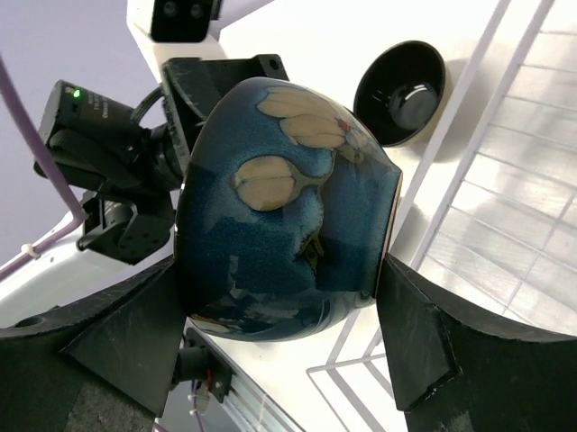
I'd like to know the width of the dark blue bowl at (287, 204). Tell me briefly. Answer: A gripper closing on the dark blue bowl at (287, 204) needs an opening of about 3.0in.
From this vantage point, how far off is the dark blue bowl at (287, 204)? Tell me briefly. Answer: The depth of the dark blue bowl at (287, 204) is 4.6in.
